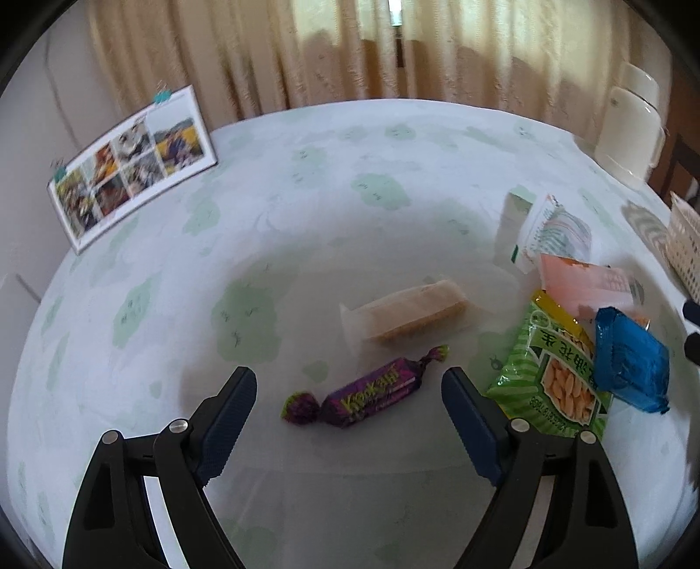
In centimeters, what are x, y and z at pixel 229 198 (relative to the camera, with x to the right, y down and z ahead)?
(-13.0, -10.8, 25.9)

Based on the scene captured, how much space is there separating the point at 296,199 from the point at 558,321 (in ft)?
0.758

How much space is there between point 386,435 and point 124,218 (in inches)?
17.29

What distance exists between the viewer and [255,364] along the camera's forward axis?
0.142m

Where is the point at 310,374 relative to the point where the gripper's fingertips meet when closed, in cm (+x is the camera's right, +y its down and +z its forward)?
(-2.0, 0.5, 0.6)

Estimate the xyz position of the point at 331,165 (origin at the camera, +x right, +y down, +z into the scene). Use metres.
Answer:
(-0.018, -0.146, 0.272)

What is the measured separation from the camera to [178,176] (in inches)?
12.15

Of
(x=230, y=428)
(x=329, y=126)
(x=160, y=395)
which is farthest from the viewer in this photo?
(x=329, y=126)

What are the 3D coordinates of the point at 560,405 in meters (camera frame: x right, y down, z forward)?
(0.105, 0.053, 0.094)

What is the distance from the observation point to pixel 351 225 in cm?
20.4

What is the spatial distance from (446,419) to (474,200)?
0.623 feet

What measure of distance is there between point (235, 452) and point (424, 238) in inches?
7.22

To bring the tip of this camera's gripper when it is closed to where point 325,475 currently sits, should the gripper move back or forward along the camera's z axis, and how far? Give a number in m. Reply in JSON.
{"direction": "back", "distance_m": 0.026}

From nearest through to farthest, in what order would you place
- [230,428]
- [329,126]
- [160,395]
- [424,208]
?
[230,428]
[160,395]
[424,208]
[329,126]

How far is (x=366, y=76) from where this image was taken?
598 mm

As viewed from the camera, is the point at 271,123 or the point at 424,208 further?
the point at 271,123

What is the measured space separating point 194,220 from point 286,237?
4.85 inches

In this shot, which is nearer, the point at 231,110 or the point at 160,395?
the point at 160,395

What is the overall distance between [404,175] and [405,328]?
17.8cm

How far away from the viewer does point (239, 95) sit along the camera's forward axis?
24.83 inches

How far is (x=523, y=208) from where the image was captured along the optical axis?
0.205 metres

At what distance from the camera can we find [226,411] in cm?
8.2

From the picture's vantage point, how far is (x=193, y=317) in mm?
166

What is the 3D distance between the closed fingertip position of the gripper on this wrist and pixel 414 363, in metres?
0.033

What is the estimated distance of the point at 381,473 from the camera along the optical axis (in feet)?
0.338

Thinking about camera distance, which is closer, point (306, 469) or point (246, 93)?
point (306, 469)

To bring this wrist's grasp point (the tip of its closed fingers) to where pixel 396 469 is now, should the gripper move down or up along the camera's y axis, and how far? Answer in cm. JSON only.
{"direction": "down", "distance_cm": 4.4}
